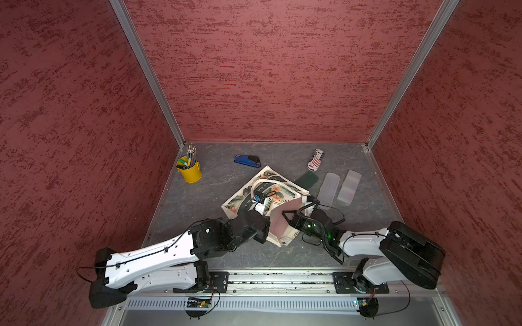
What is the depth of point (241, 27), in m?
0.77
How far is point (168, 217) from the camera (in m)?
0.93
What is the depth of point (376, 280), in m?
0.61
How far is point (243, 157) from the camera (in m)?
1.10
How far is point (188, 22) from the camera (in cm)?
76.0
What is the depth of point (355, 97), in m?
1.01
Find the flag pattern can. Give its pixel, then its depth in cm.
(313, 165), 108.8 cm
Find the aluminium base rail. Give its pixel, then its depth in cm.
(227, 297), 73.2 cm
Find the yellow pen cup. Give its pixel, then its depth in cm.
(187, 165), 98.9 cm
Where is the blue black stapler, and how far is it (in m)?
(251, 160), 1.101 m
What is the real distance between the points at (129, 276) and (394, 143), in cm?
119.6
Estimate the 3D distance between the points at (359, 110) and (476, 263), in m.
0.78
